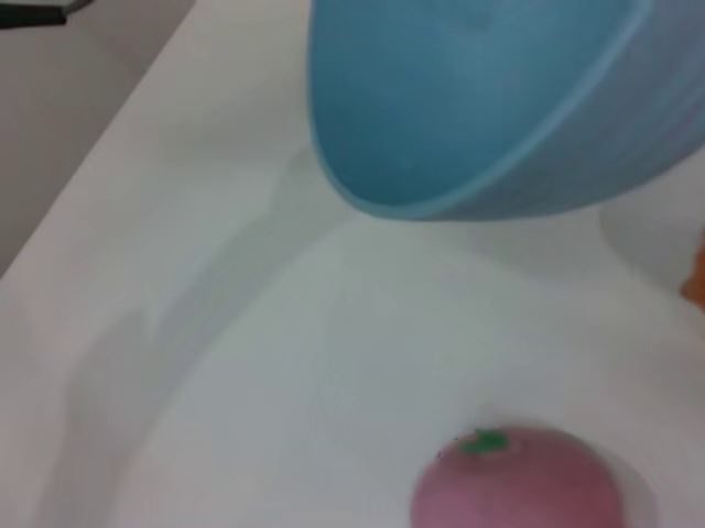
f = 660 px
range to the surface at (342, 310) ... 35 centimeters
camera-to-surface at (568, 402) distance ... 25 centimeters
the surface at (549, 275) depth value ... 29 centimeters
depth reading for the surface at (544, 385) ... 26 centimeters
